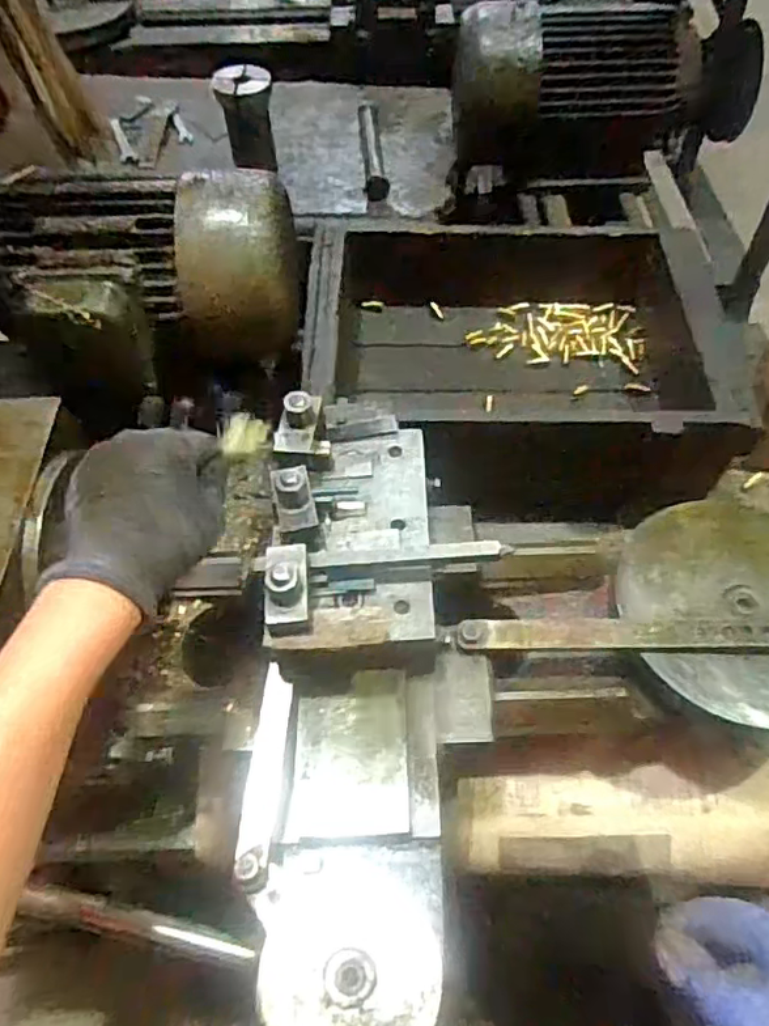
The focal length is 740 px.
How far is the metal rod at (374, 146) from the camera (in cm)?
92.7
